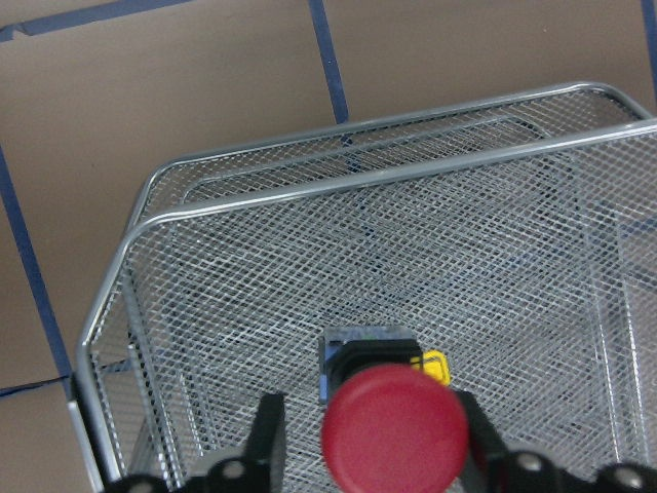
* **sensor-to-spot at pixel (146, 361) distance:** 7.9 inches
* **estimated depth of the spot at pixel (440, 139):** 13.5 inches
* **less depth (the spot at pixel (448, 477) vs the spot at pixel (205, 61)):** the spot at pixel (448, 477)
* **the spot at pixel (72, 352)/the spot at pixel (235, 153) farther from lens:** the spot at pixel (72, 352)
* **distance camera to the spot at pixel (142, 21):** 12.8 inches
